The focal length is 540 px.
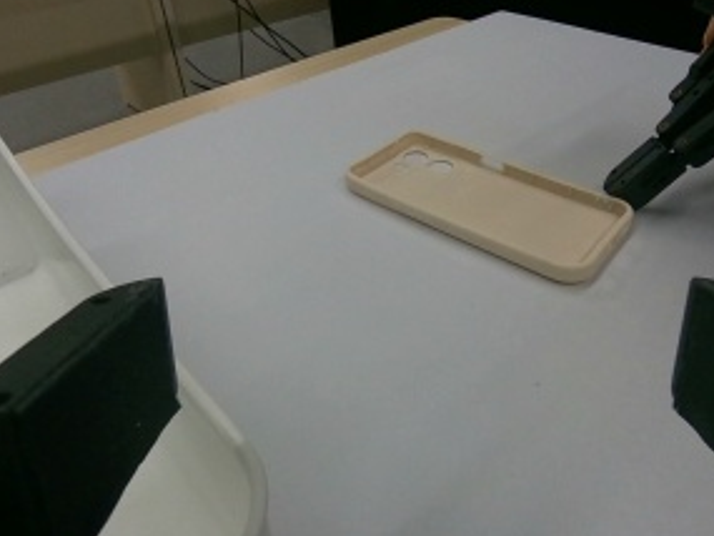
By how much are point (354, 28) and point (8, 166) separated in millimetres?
1425

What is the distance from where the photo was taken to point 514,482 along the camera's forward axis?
198 mm

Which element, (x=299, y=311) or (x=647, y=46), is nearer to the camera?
(x=299, y=311)

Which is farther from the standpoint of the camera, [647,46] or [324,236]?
[647,46]

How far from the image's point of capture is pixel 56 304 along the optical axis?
0.28 m

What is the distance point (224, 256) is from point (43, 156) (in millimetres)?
252

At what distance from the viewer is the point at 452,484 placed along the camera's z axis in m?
0.20

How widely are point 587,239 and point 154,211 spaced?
26.6 centimetres

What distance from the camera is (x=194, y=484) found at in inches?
7.93

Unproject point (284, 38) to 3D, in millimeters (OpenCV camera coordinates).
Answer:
(-270, -857, 2020)

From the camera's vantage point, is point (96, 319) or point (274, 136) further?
point (274, 136)

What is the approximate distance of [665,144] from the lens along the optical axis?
307 millimetres

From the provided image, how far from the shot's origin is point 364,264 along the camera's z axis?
299mm

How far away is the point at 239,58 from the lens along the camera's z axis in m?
2.08

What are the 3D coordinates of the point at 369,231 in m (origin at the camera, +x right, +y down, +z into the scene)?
(0.008, -0.022, 0.323)

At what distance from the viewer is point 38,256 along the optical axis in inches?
11.99

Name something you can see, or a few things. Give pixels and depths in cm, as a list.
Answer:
- case [489,201]: 34.1 cm

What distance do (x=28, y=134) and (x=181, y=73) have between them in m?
0.72
